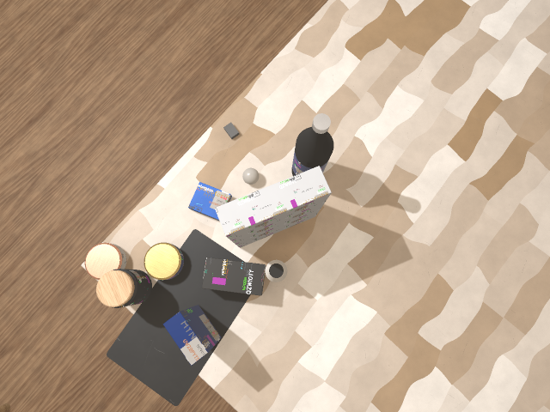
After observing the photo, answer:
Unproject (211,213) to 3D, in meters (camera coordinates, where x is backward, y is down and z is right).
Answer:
(-0.896, 0.017, -0.148)

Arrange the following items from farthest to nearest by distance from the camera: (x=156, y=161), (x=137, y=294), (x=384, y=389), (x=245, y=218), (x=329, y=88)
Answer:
(x=156, y=161), (x=329, y=88), (x=384, y=389), (x=137, y=294), (x=245, y=218)

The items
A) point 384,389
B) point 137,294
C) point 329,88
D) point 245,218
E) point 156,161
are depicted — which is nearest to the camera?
point 245,218

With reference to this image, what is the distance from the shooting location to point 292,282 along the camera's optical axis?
89.5 cm

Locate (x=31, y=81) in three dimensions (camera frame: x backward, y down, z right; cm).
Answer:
(-173.5, -56.2, -110.2)

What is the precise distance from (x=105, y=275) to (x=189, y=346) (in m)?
0.233

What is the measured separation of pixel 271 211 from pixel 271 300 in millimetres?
317

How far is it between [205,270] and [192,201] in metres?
0.172

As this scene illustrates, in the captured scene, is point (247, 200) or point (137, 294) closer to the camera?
point (247, 200)

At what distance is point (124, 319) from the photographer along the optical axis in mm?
1547

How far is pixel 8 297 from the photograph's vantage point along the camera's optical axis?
156.2 centimetres

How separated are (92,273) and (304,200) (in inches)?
20.96

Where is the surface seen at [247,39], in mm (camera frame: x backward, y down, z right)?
(-1775, -774, -129)

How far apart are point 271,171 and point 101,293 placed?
1.518ft

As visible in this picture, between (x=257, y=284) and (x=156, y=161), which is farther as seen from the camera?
(x=156, y=161)

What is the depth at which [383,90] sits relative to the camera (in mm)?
983

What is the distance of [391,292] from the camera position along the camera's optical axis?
0.891 meters

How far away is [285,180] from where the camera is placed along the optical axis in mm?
660

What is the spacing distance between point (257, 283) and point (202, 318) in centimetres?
14.1

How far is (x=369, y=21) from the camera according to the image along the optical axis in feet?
3.343

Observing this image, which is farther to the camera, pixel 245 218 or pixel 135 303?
pixel 135 303

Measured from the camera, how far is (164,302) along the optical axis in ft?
2.908

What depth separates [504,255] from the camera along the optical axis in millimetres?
907
